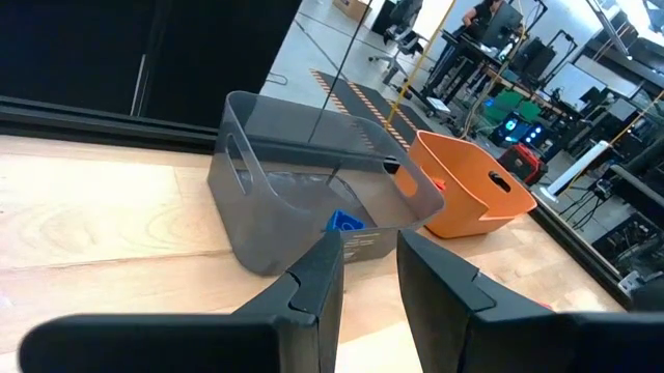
Camera-wise, point [245, 183] or the grey bin @ [301, 197], which is closer?
point [245, 183]
What distance separates point [139, 184] from the camera in m?
0.268 m
What's the 3D distance point [139, 184] to the grey bin @ [301, 197] in m?
0.153 m
Quick one: point [560, 26] nearer the lens than point [206, 287]? (Y/N)
N
Length of the straight line joining point [206, 287] and point [362, 189] in m?
0.226 m
